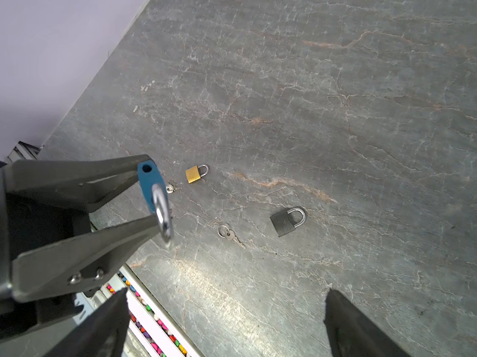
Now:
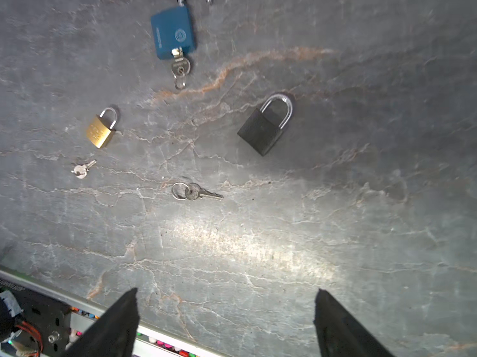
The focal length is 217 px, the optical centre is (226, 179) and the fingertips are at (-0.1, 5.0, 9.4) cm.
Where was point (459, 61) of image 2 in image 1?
[400, 243]
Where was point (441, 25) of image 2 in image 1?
[396, 220]
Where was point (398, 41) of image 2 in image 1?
[372, 216]
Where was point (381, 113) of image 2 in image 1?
[351, 248]
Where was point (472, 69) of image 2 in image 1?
[405, 250]
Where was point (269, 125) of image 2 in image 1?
[289, 222]
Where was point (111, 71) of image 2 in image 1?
[215, 147]
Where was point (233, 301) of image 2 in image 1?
[223, 317]
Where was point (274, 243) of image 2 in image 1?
[264, 292]
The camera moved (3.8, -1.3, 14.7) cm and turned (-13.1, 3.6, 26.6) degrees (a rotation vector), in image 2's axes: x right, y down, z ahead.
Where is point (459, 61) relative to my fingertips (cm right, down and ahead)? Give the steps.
In image 1: (400, 243)
Lens distortion: small
Without the rotation = (400, 243) rotated by (13.1, -3.6, -26.6) degrees = (378, 115)
Parallax in x = 378 - 459 = -81 px
Pixels from centre = 378 - 226 = 152 px
Depth = (focal length * move right - pixels from centre * move ahead) / parallax = (217 * 3.8 - 152 * 14.7) / (-81) = (824.6 - 2234.4) / (-81) = -1409.8 / (-81) = 17.4 cm
Right of the camera ~ 18.8 cm
Down from the camera ~ -8.9 cm
Offset = (right, down, depth) - fingertips = (18.8, -8.9, 17.4) - (-0.1, 5.0, 9.4) = (18.9, -13.9, 8.0) cm
If I closed now, would that point be between the fingertips? no
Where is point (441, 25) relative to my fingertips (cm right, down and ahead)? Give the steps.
In image 1: (396, 220)
Lens distortion: small
Without the rotation = (396, 220) rotated by (13.1, -3.6, -26.6) degrees = (368, 96)
Parallax in x = 368 - 441 = -73 px
Pixels from centre = 368 - 226 = 142 px
Depth = (focal length * move right - pixels from centre * move ahead) / parallax = (217 * 3.8 - 142 * 14.7) / (-73) = (824.6 - 2087.4) / (-73) = -1262.8 / (-73) = 17.3 cm
Right of the camera ~ 17.2 cm
Down from the camera ~ -11.5 cm
Offset = (right, down, depth) - fingertips = (17.2, -11.5, 17.3) - (-0.1, 5.0, 9.4) = (17.3, -16.5, 7.9) cm
If I closed now, would that point be between the fingertips? no
